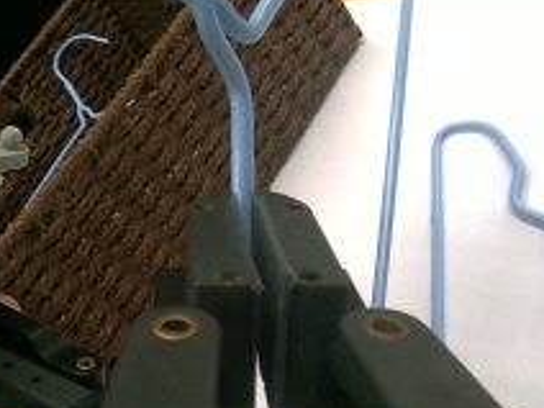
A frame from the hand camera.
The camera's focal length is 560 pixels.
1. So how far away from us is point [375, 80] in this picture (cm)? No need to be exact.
39 centimeters
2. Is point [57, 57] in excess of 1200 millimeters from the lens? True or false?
false
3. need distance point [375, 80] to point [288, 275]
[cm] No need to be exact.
33 centimeters
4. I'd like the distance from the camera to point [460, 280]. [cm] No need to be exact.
26 centimeters
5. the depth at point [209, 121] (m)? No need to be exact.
0.33 meters
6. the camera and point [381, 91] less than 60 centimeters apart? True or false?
true
